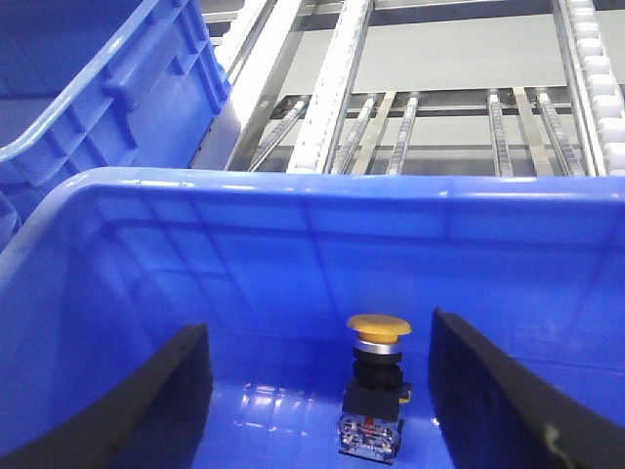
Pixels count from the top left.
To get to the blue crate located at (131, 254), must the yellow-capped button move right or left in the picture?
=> left
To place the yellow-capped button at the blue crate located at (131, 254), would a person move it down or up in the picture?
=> up
